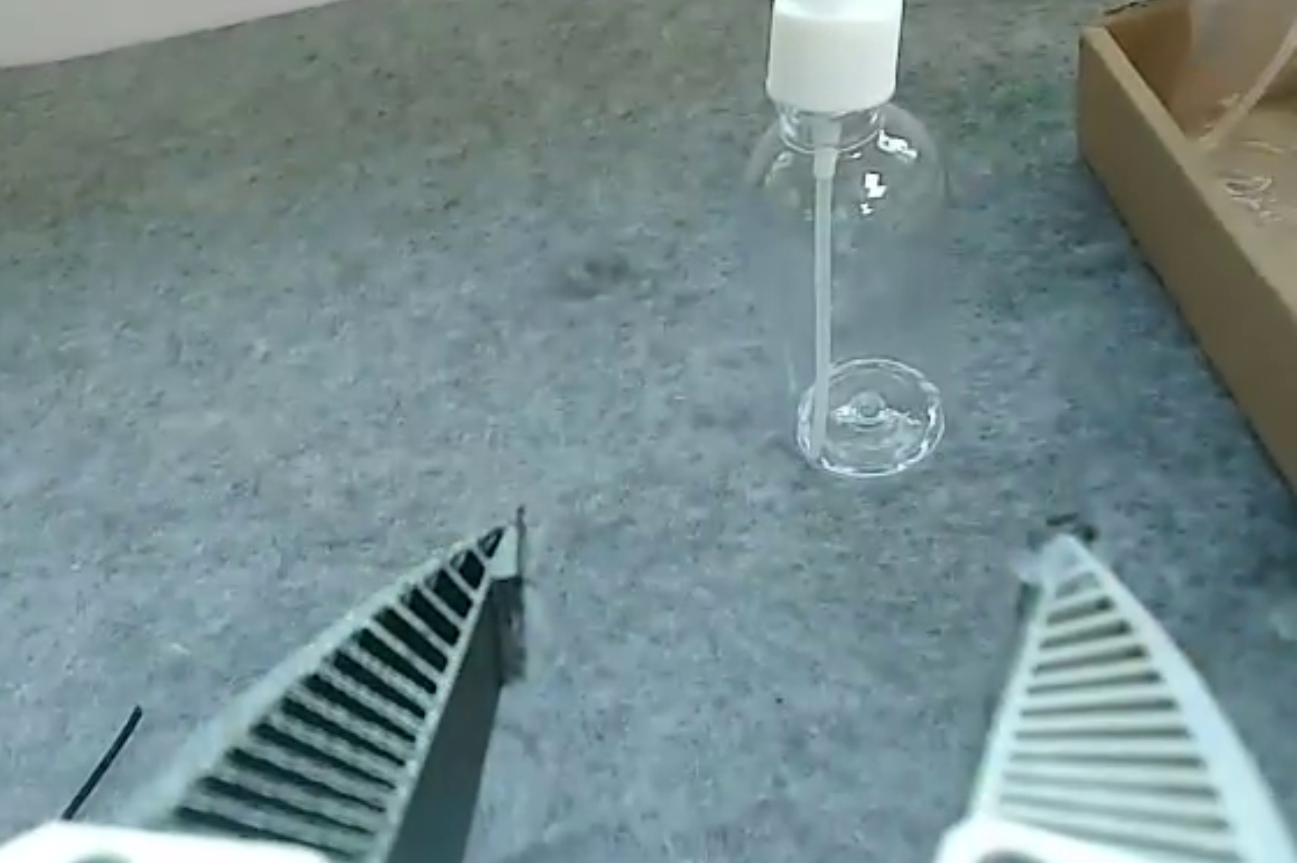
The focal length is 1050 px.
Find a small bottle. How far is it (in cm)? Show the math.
Location: (845, 184)
Opposite edges: (753, 158), (939, 154)
Size in pixels = √((939 − 753)² + (158 − 154)²) = 186 px
Actual size ≈ 3.6 cm
Distance = focal length × actual size ÷ size in pixels = 1050 × 3.6 ÷ 186 = 20.3 cm
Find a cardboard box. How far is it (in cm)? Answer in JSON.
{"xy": [1212, 214], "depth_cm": 23.5}
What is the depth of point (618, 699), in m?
0.24
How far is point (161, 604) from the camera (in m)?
0.30
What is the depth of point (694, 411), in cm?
28.8
